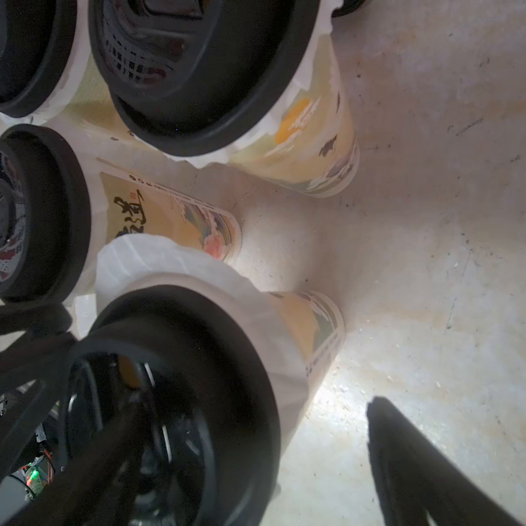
1. Find the gripper-frame vertical offset from the pointing axis to the black lid at <12, 37>. Use centimetres.
For the arm to point straight at the black lid at <12, 37>, its up/down shift in the gripper's own frame is 11.3 cm up.
2. Give me the range from the camera to the black lid at <12, 37>. Use centimetres.
Measured from the camera, the black lid at <12, 37> is 14.0 cm away.
3. what sideways move puts the gripper in line with the black lid at <12, 37>? Use centimetres.
The left/right gap between the gripper fingers and the black lid at <12, 37> measures 11.7 cm left.
